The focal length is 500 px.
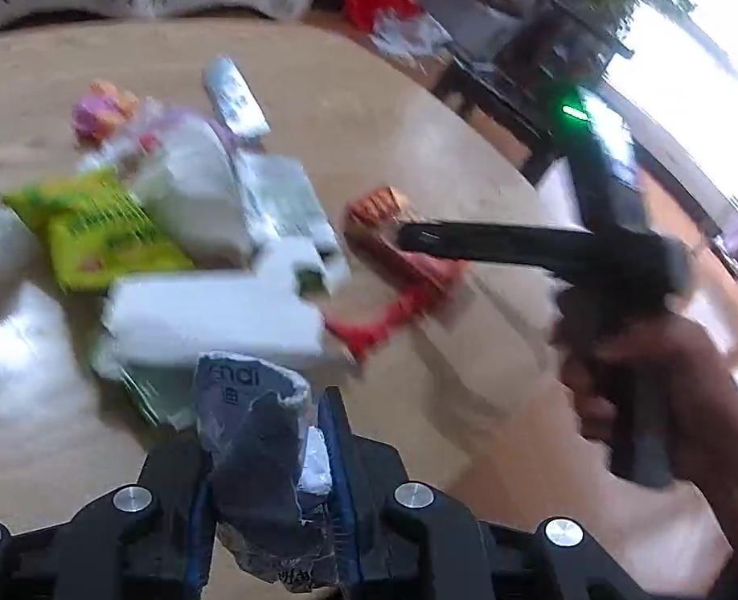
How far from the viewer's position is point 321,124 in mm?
456

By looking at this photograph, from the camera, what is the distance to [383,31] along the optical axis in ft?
6.807

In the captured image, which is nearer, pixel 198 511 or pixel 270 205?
pixel 198 511

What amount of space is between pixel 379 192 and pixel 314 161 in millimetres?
82

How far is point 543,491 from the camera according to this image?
34.12 inches

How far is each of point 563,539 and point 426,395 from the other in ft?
0.769

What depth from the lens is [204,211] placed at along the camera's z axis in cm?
23.6

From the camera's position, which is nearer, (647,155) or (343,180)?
(343,180)

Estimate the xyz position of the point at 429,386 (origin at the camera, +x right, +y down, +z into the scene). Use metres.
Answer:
(0.040, 0.055, 0.313)

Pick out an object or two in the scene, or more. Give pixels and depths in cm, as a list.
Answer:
- yellow-green snack bag (96, 236): 21.3 cm
- crumpled grey-blue wrapper (257, 453): 8.7 cm
- white foam block (217, 316): 20.8 cm

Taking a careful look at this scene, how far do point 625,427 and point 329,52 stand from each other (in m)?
0.555

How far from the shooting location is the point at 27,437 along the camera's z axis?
0.180 metres

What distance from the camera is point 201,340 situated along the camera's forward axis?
20.0 centimetres

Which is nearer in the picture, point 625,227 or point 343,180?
point 625,227

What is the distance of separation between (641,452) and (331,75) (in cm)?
50.2

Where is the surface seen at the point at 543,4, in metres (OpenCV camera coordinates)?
(0.688, -1.036, 1.483)

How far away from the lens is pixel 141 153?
0.281 m

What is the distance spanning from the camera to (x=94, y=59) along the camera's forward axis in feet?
1.228
